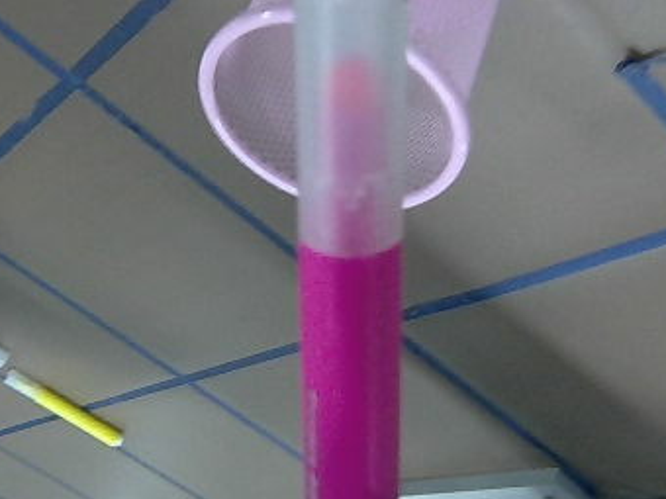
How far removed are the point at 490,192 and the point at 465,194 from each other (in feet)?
0.04

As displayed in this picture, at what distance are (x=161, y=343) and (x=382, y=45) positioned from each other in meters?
0.61

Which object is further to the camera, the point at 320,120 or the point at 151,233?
the point at 151,233

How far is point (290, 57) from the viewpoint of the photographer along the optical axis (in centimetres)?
32.7

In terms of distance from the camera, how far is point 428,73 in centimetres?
26.0

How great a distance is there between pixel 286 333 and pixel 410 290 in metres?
0.12

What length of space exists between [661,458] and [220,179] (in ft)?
1.12

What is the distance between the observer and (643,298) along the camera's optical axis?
478 millimetres

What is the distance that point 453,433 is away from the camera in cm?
67.1

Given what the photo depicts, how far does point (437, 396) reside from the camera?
0.63 metres

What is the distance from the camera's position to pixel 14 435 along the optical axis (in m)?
1.05

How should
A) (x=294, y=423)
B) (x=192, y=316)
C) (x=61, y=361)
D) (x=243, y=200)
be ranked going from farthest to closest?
(x=61, y=361) → (x=294, y=423) → (x=192, y=316) → (x=243, y=200)

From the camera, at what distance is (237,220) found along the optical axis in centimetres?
53.7

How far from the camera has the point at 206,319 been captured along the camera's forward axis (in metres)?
0.65

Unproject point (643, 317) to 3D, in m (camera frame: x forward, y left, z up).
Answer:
(0.490, -0.163, -0.036)

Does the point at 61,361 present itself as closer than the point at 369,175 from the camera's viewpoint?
No

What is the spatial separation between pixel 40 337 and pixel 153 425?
15.1 centimetres

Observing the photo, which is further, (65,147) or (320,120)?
(65,147)

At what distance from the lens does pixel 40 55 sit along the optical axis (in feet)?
1.54

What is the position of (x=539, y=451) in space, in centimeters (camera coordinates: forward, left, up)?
(65.1, -14.5, -14.2)

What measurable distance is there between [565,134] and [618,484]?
1.139 feet

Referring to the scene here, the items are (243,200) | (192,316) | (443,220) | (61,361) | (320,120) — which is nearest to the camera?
(320,120)

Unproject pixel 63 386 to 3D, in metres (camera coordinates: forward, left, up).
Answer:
(0.864, 0.259, -0.132)
